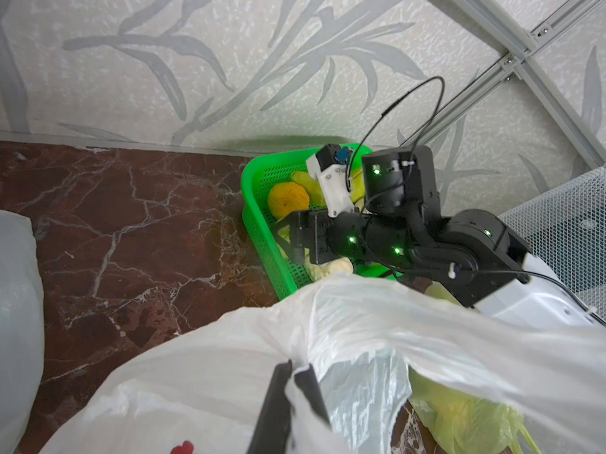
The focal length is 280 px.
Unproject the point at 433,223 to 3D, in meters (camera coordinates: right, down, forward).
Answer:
(0.130, -0.004, 0.286)

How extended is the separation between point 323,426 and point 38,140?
0.499 metres

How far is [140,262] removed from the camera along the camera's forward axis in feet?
1.236

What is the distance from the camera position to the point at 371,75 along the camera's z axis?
53.4 cm

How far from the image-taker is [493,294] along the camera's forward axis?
25.1 cm

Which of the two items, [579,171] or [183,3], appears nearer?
[183,3]

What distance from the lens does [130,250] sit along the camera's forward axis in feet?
1.230

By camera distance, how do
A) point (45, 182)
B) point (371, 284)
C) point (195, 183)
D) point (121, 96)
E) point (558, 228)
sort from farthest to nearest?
point (558, 228)
point (195, 183)
point (121, 96)
point (45, 182)
point (371, 284)

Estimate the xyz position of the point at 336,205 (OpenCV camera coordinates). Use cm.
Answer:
(4.3, -2.7, 36.6)

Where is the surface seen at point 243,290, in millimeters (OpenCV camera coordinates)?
(-95, 93, 440)

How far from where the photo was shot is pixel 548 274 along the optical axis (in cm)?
26.3

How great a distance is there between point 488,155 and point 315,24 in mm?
511

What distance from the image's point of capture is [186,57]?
37.5cm

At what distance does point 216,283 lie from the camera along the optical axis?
1.387ft

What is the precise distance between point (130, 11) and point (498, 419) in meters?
0.721

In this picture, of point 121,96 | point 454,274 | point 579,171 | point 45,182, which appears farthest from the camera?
point 579,171

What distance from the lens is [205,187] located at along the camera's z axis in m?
0.478

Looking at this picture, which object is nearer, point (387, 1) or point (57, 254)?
point (57, 254)

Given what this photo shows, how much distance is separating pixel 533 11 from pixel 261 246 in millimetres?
639

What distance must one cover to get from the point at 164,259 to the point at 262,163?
198mm

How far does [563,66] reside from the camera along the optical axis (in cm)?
55.6

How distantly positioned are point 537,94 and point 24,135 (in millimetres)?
881

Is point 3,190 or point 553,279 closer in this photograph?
point 553,279
